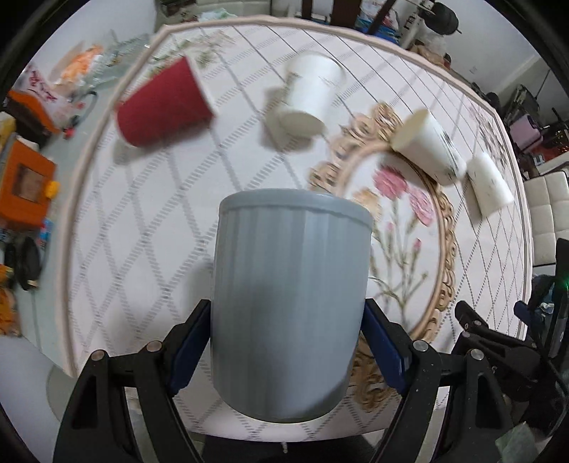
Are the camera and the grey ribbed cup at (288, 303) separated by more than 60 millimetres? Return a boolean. True
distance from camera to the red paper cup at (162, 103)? Around 15.6 centimetres.
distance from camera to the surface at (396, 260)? Around 21.9 centimetres.
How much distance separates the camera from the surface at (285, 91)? Around 18.4 centimetres.
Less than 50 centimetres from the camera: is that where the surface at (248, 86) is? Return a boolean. True
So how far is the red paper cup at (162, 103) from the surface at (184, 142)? Around 6.1 centimetres.
